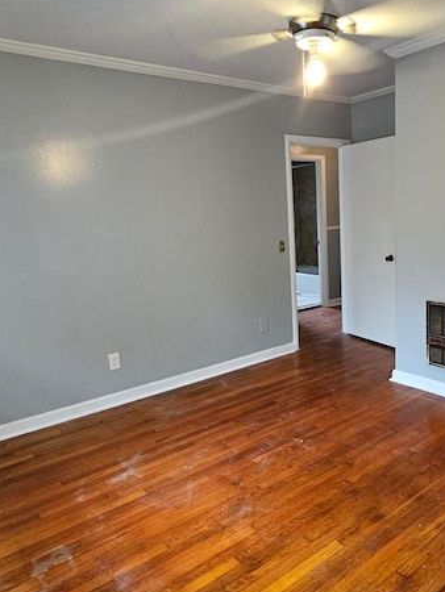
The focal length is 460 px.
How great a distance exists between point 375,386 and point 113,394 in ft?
6.54

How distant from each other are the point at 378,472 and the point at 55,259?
245cm

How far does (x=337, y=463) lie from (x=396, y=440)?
441mm

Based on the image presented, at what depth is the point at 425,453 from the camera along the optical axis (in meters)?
2.42

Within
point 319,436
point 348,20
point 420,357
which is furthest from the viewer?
point 420,357

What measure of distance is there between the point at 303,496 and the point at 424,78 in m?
2.73

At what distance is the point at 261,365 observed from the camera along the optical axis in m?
4.20

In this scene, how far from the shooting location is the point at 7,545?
2170 millimetres

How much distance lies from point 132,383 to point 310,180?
442 centimetres

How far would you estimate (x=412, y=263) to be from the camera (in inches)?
127

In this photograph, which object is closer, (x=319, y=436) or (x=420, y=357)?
(x=319, y=436)

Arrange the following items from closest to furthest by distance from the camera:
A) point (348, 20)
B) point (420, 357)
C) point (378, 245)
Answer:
point (348, 20) < point (420, 357) < point (378, 245)

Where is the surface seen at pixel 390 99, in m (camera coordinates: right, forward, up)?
(1.64, 4.29, 1.88)

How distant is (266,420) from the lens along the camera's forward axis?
3.08 metres

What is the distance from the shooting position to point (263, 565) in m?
1.80

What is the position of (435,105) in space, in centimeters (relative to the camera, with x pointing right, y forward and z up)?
(142, 290, 125)

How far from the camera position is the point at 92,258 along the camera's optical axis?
343 centimetres

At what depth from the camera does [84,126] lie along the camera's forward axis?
3.34 meters

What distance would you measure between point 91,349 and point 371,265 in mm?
2622

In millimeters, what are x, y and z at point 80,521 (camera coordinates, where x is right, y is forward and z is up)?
(-642, 2273, -1073)

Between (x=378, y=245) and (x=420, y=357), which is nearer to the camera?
(x=420, y=357)

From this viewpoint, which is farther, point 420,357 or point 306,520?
point 420,357

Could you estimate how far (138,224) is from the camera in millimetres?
3574
